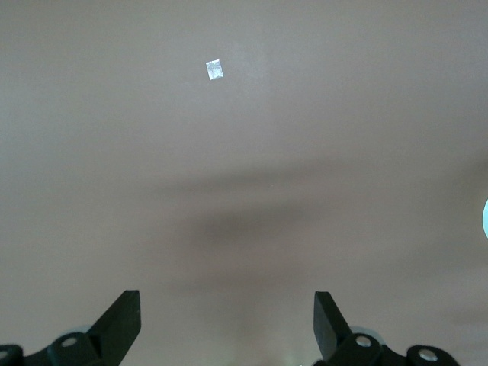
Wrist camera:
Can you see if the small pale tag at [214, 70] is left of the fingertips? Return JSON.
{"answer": true}
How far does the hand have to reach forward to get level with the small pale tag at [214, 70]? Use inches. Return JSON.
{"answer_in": 13.9}
